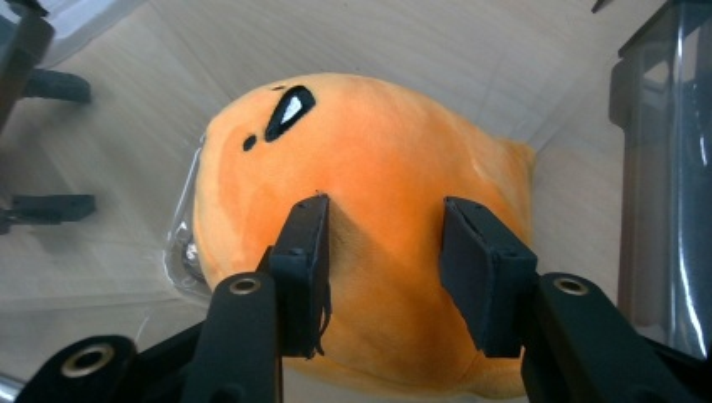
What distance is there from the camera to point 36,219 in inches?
8.59

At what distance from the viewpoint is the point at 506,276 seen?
0.230 ft

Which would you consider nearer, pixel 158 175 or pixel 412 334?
pixel 412 334

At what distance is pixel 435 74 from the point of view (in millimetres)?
237

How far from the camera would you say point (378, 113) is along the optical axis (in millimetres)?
109

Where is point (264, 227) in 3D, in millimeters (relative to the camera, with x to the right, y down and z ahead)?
(-26, 7, 103)

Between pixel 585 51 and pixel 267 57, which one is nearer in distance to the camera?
pixel 585 51

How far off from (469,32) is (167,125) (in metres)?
0.220

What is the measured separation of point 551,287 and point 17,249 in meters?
0.333

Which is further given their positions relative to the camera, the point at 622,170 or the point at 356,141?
the point at 622,170

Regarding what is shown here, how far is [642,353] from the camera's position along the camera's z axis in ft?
0.169

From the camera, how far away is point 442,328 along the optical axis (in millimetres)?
97

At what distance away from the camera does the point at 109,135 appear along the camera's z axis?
10.57 inches

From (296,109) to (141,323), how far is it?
19.1cm

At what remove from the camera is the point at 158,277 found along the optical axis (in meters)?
0.233

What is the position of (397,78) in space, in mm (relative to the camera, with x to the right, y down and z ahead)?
(28, -81, 241)

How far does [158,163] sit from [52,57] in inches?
5.88
